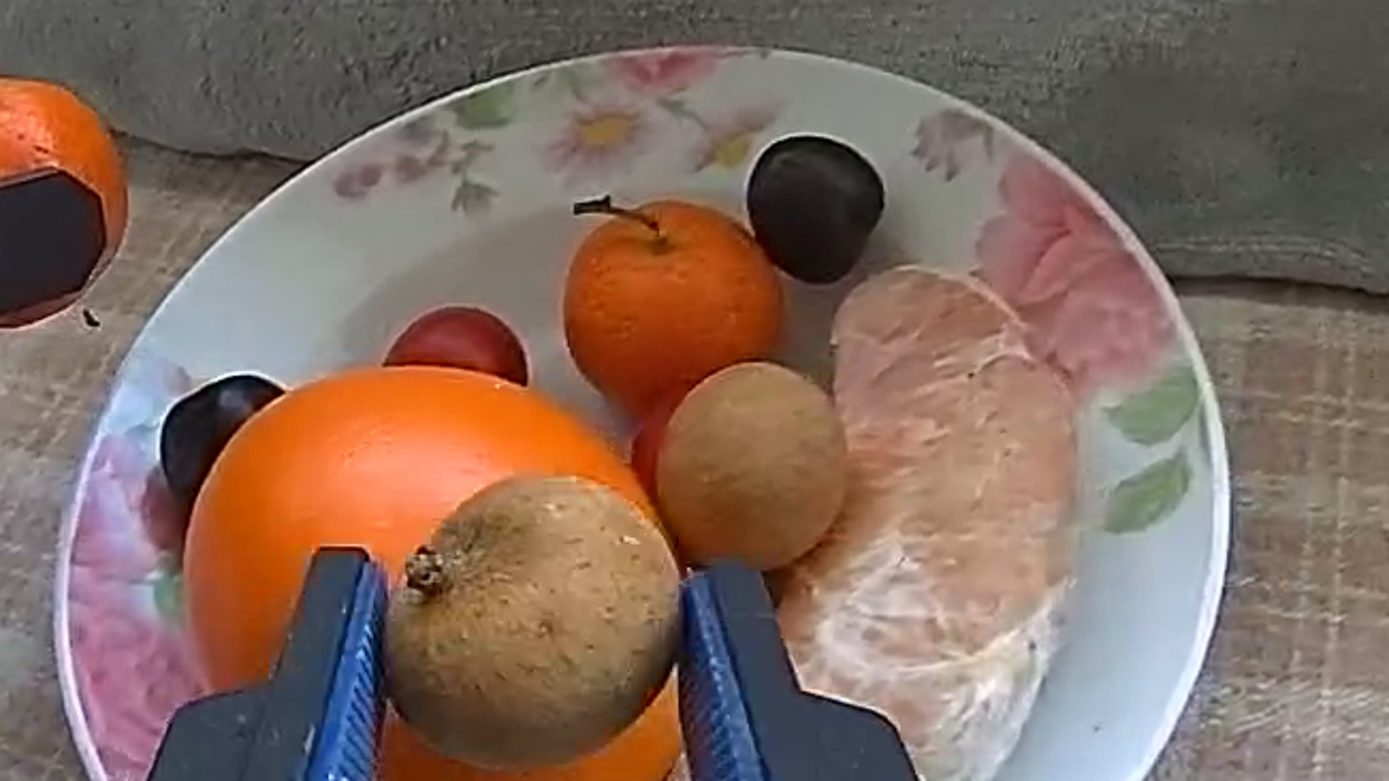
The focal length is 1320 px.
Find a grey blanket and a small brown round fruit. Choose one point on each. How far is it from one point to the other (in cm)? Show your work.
Grey blanket: at (1379, 45), depth ≈ 19.2 cm
Small brown round fruit: at (536, 604), depth ≈ 10.8 cm
Gap in the image plane ≈ 16.3 cm
Depth gap = 19.2 − 10.8 = 8.4 cm
Total distance = √(gap in the image plane² + depth gap²) = √(16.3² + 8.4²) = 18.3 cm
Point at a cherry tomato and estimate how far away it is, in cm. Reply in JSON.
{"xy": [455, 333], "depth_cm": 22.3}
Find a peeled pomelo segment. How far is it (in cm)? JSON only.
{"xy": [929, 604], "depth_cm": 14.7}
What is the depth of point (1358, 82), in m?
0.198
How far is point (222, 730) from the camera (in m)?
0.093
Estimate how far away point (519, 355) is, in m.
0.226
